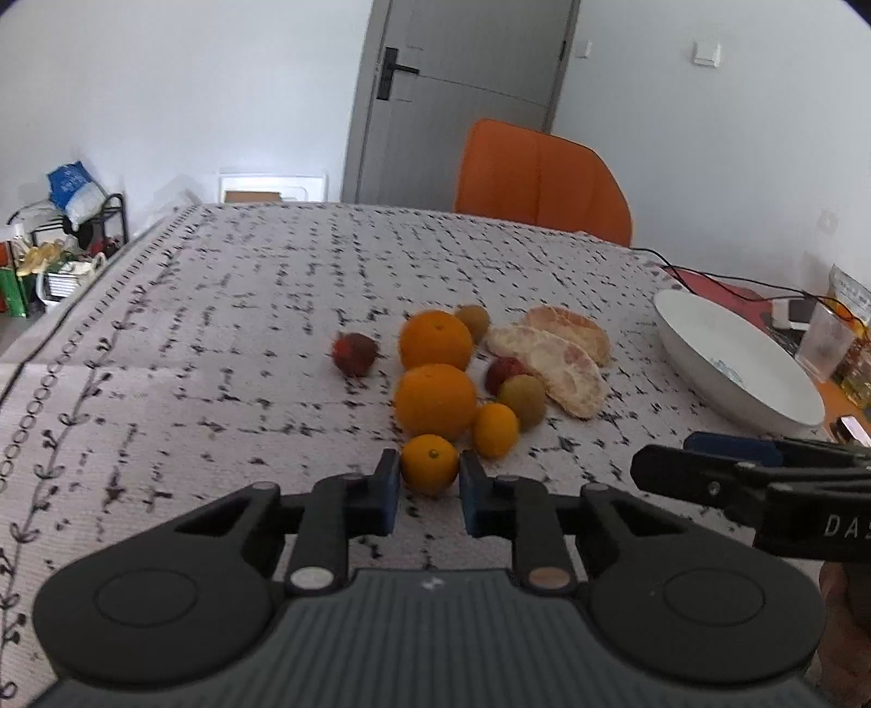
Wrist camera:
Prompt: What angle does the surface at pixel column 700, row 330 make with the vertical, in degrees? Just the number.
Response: 60

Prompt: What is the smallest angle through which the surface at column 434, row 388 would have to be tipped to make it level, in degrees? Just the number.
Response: 23

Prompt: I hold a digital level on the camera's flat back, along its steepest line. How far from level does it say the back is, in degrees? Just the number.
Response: 56

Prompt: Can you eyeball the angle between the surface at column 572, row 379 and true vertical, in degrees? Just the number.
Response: 74

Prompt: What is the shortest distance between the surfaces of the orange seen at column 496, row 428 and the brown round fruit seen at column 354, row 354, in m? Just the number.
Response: 0.064

